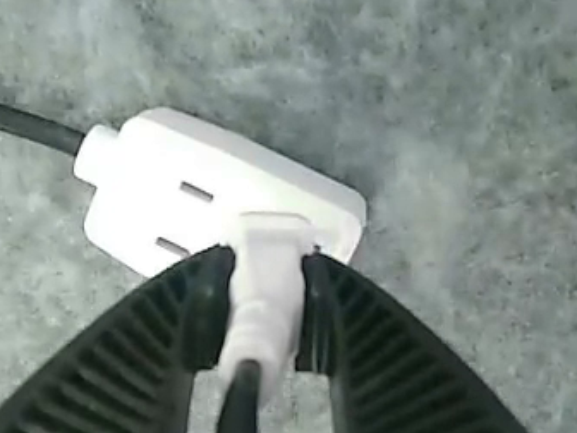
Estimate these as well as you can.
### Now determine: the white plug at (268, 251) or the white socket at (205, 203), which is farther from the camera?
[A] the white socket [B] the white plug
A

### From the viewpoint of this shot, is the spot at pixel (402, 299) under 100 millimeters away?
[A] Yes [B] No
B

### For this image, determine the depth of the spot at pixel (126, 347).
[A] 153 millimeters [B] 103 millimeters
B

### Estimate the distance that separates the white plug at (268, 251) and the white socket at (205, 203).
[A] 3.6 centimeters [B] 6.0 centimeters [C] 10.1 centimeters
A

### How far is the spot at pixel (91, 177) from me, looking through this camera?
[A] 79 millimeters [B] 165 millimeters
B

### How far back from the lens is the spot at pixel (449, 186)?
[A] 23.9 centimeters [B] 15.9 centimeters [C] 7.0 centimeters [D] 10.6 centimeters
B

